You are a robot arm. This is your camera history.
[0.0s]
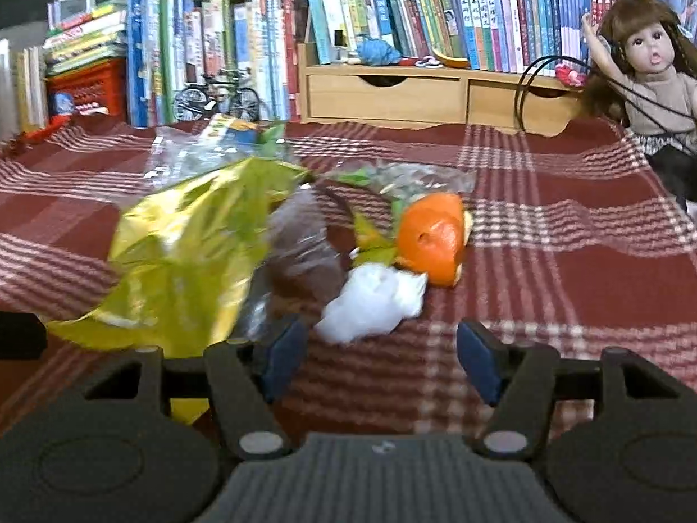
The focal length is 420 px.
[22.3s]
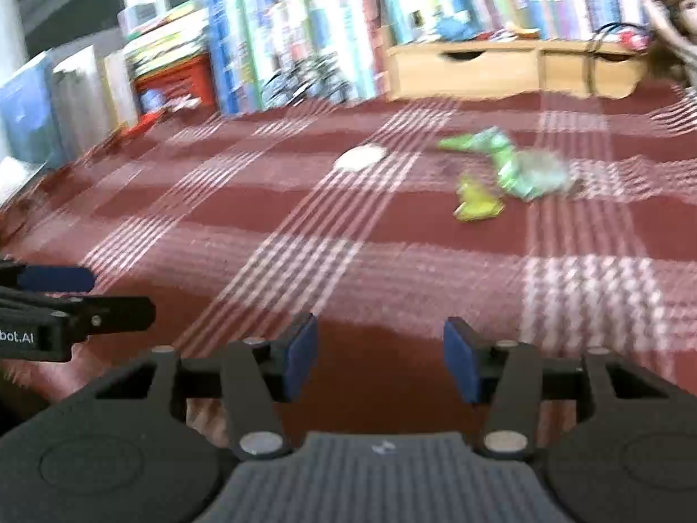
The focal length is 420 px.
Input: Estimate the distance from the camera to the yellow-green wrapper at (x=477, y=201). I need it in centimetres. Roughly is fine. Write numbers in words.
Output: Thirty-two centimetres.
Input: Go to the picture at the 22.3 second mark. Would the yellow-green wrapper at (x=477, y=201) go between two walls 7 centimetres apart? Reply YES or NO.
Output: YES.
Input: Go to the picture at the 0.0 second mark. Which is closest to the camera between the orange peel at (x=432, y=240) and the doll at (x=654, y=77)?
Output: The orange peel.
